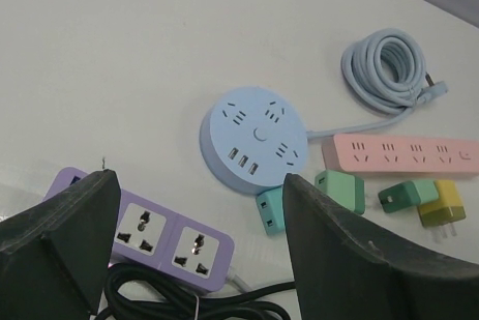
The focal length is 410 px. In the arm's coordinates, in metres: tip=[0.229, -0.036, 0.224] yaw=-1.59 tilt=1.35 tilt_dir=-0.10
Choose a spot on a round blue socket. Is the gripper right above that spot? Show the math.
Round blue socket: pixel (253, 141)
Going straight down, the gripper lands at: (125, 254)
Error right in the image ≈ 0.114 m
Error up in the image ≈ 0.114 m
Image right, in the arm's axes = (cos(yaw), sin(yaw)) = (cos(-1.59), sin(-1.59)) = (-0.019, -1.000)
Image up, in the arm's axes = (-sin(yaw), cos(yaw)) = (1.000, -0.019)
Move = error right × image right + error up × image up = 0.114 × (-0.019, -1.000) + 0.114 × (1.000, -0.019) = (0.112, -0.116) m
Target = tip + move = (0.229, -0.036) + (0.112, -0.116) = (0.341, -0.152) m
Distance to move = √(0.112² + (-0.116)²) = 0.161 m
Lined up (within 0.02 m)? 0.161 ≥ 0.02, so no
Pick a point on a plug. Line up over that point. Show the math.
Plug: pixel (346, 187)
Going straight down, the gripper lands at: (125, 254)
Error right in the image ≈ 0.218 m
Error up in the image ≈ 0.079 m
Image right, in the arm's axes = (cos(yaw), sin(yaw)) = (cos(-1.59), sin(-1.59)) = (-0.019, -1.000)
Image up, in the arm's axes = (-sin(yaw), cos(yaw)) = (1.000, -0.019)
Move = error right × image right + error up × image up = 0.218 × (-0.019, -1.000) + 0.079 × (1.000, -0.019) = (0.075, -0.220) m
Target = tip + move = (0.229, -0.036) + (0.075, -0.220) = (0.304, -0.256) m
Distance to move = √(0.075² + (-0.220)²) = 0.232 m
Lined up before the move (within 0.02 m)? 0.232 ≥ 0.02, so no
